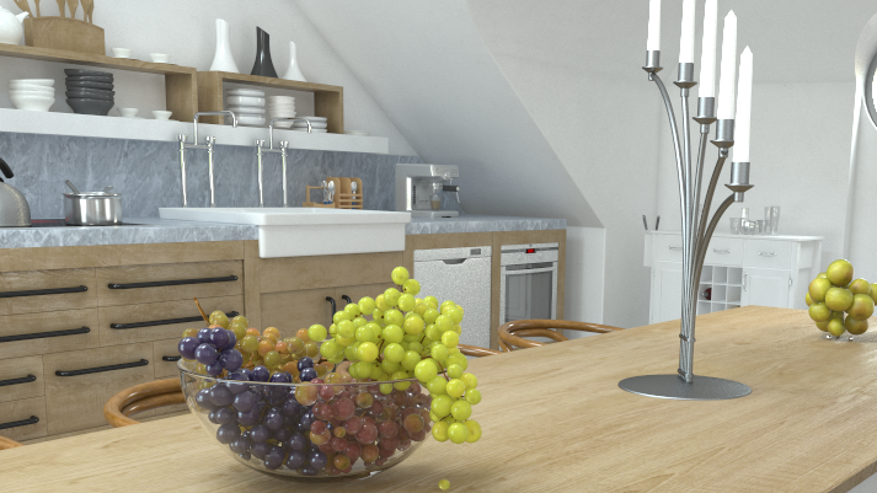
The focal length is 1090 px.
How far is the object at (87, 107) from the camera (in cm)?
501.8
